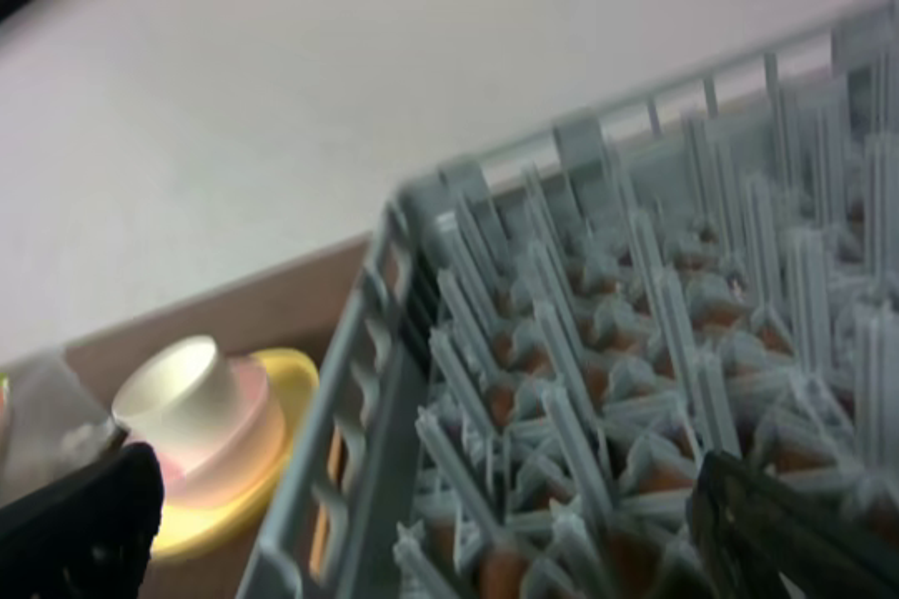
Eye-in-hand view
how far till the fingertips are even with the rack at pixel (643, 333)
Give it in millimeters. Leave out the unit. 221
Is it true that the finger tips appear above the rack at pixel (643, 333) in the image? no
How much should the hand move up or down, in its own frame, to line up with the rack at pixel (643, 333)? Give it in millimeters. down: 86
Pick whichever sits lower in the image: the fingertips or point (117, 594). point (117, 594)
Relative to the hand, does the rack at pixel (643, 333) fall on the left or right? right
